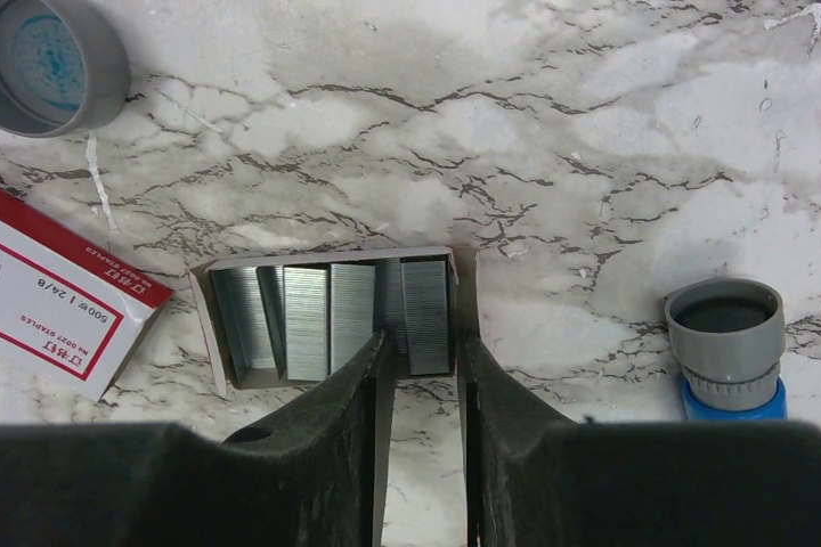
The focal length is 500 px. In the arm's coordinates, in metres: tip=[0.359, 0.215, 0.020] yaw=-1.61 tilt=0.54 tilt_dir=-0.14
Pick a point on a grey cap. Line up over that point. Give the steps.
Grey cap: at (723, 312)
Where the gripper would land: (429, 338)
Gap right in the image ≈ 0.084 m
Gap up in the image ≈ 0.009 m
Image right, in the arm's axes = (cos(yaw), sin(yaw)) = (cos(-1.61), sin(-1.61)) = (-0.039, -0.999)
Image up, in the arm's axes = (-sin(yaw), cos(yaw)) = (0.999, -0.039)
Move = gap right · image right + gap up · image up = 0.084 · (-0.039, -0.999) + 0.009 · (0.999, -0.039) = (0.006, -0.084) m
Target = tip + move = (0.359, 0.215) + (0.006, -0.084) = (0.365, 0.131) m
Length of the move = √(0.006² + (-0.084)²) = 0.084 m
Lined up already (within 0.02 m)? 0.084 ≥ 0.02, so no
